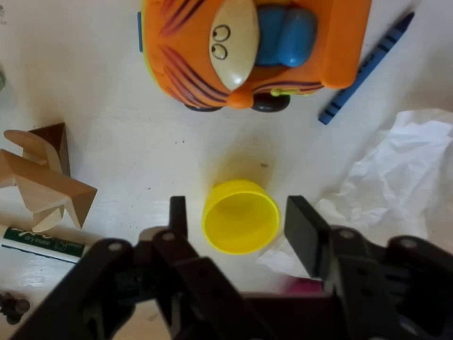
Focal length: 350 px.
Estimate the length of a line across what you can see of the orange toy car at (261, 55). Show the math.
Physical size ≈ 11.4 cm
Opposite edges: (144, 55), (359, 55)
Size in pixels = 359 - 144 = 215 px
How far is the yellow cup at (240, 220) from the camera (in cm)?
28.0
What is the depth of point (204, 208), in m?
0.269
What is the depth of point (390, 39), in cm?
22.9
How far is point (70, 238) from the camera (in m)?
0.305
